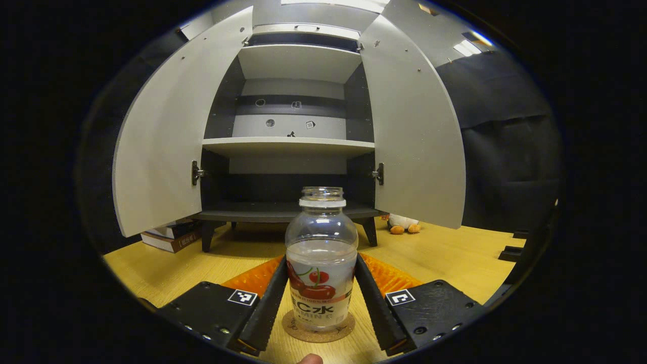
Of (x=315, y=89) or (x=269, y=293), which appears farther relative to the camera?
(x=315, y=89)

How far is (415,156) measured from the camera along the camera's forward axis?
0.917 feet

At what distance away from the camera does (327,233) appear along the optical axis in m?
0.109

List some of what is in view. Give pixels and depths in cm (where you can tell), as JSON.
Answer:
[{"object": "table", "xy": [445, 258], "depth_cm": 28.4}, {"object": "bottle", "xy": [321, 263], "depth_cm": 10.0}, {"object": "books", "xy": [170, 233]}, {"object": "plush toy", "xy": [403, 222], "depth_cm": 50.0}, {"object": "coaster", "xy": [318, 336]}]

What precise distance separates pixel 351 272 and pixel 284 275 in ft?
0.184

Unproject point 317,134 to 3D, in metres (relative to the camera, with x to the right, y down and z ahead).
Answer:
(-0.022, -0.236, 0.638)

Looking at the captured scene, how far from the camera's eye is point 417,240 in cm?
42.9

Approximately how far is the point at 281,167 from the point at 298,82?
45.8cm

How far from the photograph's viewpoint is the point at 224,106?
0.405m

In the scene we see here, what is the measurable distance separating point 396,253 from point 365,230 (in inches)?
4.53

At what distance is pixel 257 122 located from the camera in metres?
0.578

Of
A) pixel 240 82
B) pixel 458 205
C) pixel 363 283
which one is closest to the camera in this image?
pixel 363 283

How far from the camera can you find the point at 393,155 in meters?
0.347

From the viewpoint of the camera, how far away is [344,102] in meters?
0.644

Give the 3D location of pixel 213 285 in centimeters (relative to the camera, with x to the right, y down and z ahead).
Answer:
(-7.0, 7.3, 6.4)

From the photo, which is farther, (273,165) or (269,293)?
(273,165)

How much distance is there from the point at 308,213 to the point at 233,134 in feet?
2.029

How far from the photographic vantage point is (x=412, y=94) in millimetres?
252
